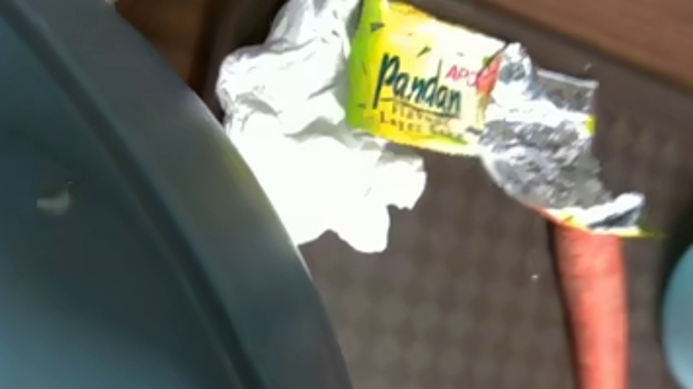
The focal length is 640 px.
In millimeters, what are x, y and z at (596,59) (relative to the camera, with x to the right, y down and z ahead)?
(122, -65, 315)

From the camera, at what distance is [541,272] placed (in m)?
0.303

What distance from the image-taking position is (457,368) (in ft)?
0.933

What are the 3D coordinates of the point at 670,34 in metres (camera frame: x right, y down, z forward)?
(0.171, -0.084, 0.339)

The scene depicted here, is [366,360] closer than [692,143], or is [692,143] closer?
[366,360]

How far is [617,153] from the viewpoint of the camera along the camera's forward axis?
321 millimetres

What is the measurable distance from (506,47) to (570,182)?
0.218 feet

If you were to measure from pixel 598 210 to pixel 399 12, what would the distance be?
0.113 m

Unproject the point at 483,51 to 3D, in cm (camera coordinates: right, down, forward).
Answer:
(5.8, -6.0, 27.6)

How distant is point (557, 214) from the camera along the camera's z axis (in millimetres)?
254

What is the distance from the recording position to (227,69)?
0.764 ft

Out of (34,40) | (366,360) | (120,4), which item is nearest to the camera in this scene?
(34,40)

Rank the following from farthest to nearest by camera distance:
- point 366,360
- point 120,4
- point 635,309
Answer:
point 635,309 → point 366,360 → point 120,4

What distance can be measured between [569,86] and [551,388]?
0.145m

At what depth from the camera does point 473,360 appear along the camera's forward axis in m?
0.288

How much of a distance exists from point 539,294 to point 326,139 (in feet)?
0.446

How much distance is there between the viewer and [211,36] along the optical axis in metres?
0.250

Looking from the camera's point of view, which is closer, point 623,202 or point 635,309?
point 623,202

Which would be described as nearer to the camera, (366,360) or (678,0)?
(366,360)

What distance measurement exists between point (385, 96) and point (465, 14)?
0.060m

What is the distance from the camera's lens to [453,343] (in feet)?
0.931

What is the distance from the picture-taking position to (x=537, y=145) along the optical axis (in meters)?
0.288

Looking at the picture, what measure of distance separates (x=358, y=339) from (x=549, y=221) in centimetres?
11.2
